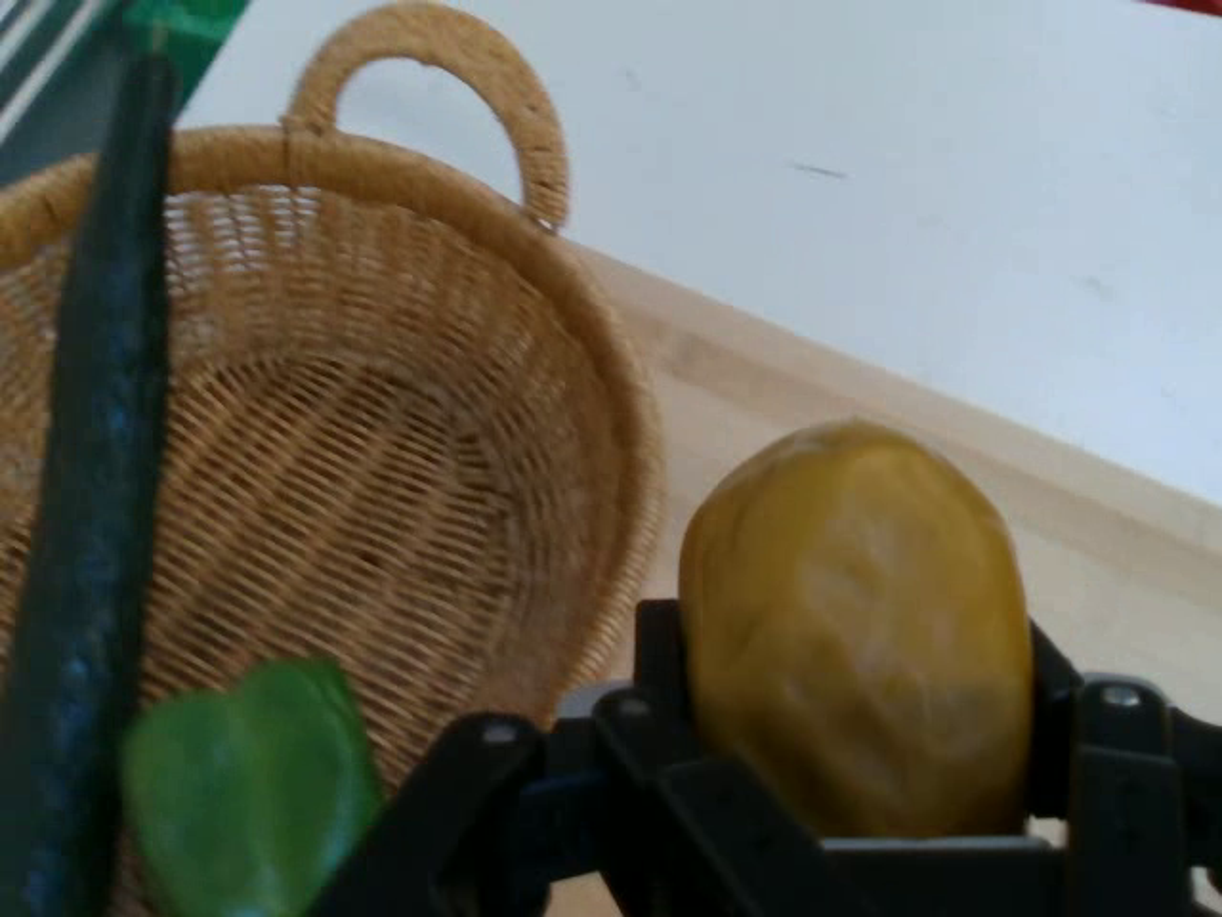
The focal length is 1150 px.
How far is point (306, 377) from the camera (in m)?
0.447
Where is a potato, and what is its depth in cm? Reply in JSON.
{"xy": [862, 629], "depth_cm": 14.4}
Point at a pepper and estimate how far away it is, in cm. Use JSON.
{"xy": [251, 784], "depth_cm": 30.4}
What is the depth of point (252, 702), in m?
0.316
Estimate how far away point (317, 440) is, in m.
0.433
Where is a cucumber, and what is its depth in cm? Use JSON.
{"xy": [96, 499], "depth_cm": 35.5}
